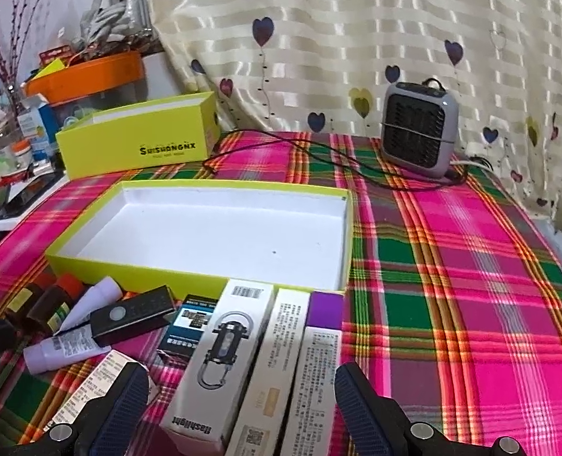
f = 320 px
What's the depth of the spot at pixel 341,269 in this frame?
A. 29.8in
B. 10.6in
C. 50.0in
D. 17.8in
B.

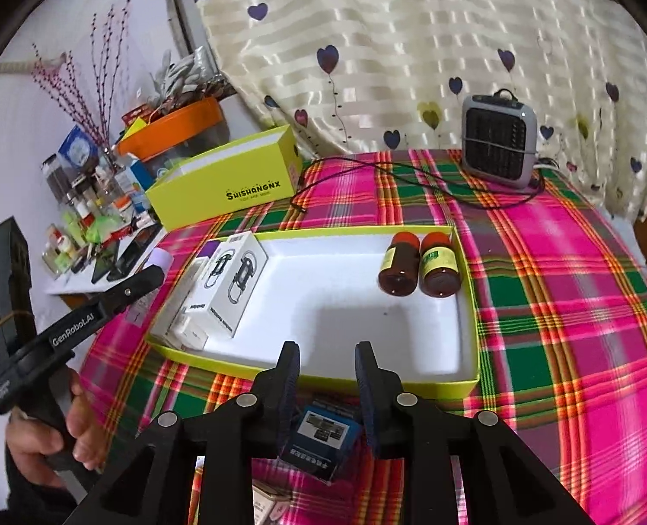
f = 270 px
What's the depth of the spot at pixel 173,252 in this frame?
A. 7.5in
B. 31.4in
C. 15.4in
C.

